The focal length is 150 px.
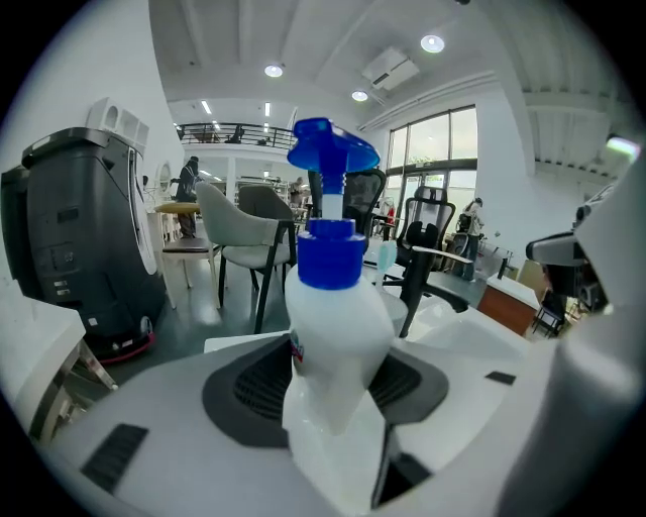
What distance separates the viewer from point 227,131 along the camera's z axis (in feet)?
12.611

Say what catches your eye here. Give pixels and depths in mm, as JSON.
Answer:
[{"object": "pump bottle", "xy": [338, 333], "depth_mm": 65}]

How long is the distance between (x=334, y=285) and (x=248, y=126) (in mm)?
6604

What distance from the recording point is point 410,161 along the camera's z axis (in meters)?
4.020

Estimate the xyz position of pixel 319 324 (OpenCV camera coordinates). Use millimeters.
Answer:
(-2, 30, 67)

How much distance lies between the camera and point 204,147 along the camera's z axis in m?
3.454

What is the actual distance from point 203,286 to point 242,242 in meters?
0.939

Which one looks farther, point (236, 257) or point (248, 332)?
point (248, 332)

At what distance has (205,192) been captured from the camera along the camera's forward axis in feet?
1.582

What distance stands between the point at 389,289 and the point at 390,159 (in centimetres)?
520.2

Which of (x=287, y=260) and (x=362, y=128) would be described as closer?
(x=287, y=260)

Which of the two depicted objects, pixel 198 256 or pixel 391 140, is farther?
pixel 391 140

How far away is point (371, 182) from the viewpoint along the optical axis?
3.022ft

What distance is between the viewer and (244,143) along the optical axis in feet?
12.943

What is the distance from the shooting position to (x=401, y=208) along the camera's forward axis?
4.537m

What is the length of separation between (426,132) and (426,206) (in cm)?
444.6

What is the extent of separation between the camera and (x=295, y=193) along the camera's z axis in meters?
4.327

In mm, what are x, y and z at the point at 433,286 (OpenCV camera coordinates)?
(187, 46, 226)
